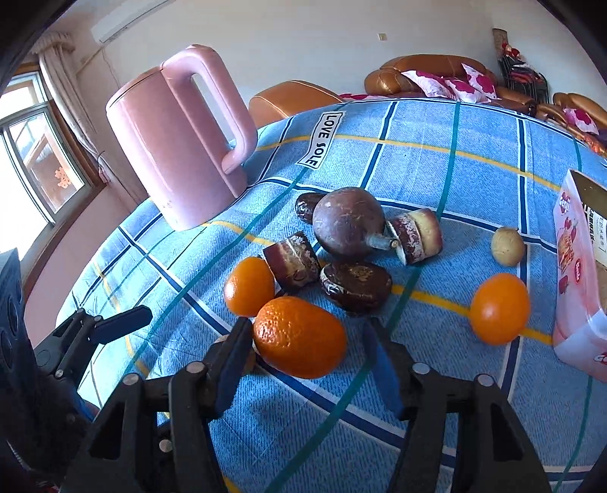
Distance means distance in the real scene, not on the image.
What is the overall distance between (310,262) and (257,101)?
125.6 cm

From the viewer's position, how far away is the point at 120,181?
1416 millimetres

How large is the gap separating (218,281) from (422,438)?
7.13 inches

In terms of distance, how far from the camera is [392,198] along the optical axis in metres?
0.193

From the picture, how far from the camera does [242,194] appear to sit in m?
0.295

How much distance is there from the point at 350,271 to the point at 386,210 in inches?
3.48

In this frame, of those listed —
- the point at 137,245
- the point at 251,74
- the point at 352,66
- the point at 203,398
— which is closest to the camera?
the point at 203,398

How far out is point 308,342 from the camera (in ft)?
0.301

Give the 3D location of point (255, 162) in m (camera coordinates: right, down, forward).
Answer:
(-0.076, -0.150, 0.328)

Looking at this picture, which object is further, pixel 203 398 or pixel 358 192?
pixel 358 192

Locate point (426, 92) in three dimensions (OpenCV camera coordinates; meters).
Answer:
(1.012, -1.417, 1.375)

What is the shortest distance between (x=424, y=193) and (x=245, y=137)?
0.190 metres

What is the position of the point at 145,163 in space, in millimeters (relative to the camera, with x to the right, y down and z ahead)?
(-194, -118, 215)

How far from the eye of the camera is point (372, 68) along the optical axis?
1705mm

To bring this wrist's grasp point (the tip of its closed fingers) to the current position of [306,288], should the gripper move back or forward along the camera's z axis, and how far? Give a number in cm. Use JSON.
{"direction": "forward", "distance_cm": 3.0}

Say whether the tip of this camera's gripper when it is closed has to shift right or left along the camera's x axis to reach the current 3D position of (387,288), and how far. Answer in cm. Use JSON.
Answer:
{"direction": "right", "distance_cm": 4.4}

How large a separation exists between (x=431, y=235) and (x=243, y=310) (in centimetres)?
12.6

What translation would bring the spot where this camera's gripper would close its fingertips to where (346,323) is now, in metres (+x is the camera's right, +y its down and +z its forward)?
(0.023, 0.000, 0.004)

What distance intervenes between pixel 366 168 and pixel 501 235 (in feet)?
0.487

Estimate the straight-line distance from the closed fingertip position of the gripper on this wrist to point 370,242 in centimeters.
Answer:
6.2

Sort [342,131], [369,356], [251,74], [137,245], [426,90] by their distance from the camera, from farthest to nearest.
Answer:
[251,74] → [426,90] → [137,245] → [342,131] → [369,356]

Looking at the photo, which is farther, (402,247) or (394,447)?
(402,247)

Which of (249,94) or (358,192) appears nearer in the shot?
(358,192)

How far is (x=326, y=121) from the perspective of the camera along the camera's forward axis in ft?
0.867

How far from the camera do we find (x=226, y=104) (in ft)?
0.625

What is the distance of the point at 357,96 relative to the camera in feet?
3.573

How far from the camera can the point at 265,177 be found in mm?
297
